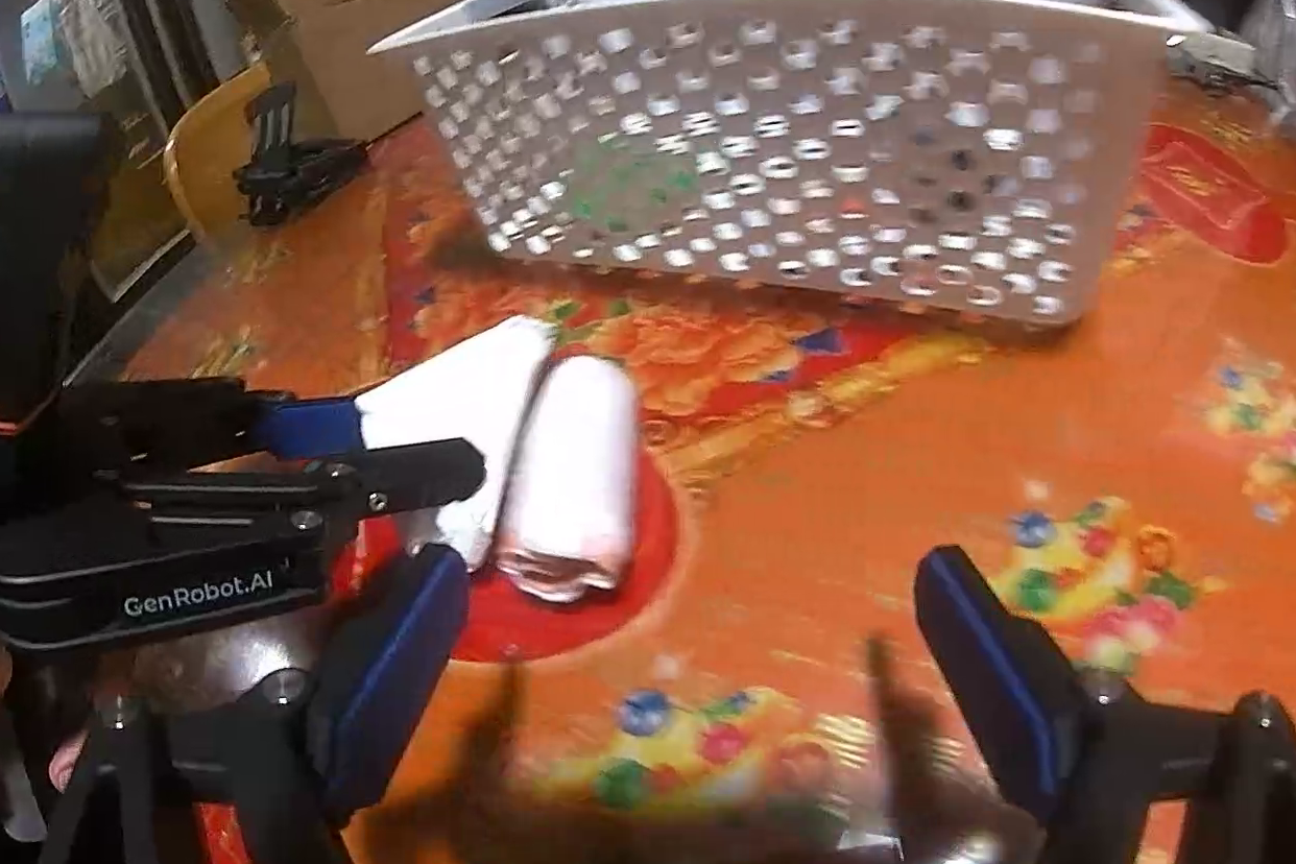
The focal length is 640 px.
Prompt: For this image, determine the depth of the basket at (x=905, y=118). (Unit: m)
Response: 0.164

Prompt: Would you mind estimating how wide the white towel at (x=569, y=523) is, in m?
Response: 0.033

